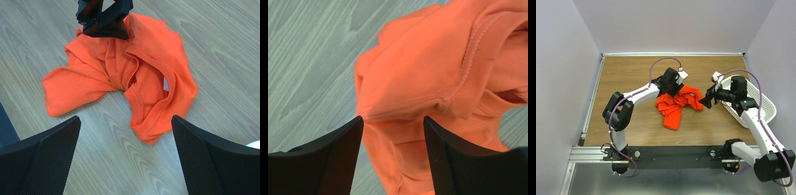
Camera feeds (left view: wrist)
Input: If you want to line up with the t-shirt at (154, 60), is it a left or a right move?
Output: Right.
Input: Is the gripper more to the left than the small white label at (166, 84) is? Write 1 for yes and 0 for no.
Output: 1
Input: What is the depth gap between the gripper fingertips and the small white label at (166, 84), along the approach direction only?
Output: 0.128 m.
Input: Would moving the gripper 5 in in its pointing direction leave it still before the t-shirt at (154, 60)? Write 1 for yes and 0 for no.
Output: 1
